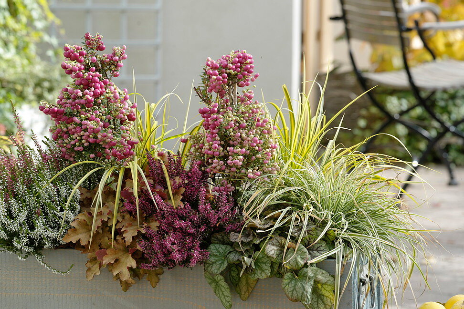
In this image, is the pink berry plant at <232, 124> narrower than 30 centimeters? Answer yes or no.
Yes.

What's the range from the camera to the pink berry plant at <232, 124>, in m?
Around 1.757 meters.

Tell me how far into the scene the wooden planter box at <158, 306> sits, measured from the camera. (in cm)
Roughly 177.9 centimeters from the viewpoint.

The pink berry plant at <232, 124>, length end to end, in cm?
27.1 centimeters.

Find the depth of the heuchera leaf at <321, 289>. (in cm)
That's 166.1 centimeters.

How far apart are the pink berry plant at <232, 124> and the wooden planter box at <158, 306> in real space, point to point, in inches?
Around 15.5 inches, point to point.

